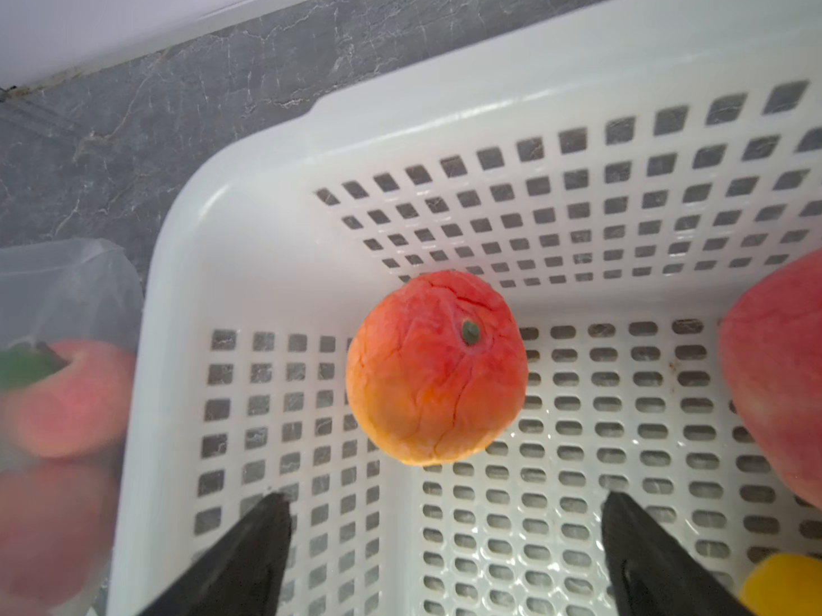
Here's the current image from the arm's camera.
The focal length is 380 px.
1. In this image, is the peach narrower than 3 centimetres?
No
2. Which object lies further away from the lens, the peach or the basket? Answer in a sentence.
Comparing the basket and the peach, the more distant object is the peach.
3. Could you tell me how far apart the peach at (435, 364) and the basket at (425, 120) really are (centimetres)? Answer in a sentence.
The segment joining the peach and the basket has a length of 6.4 centimetres.
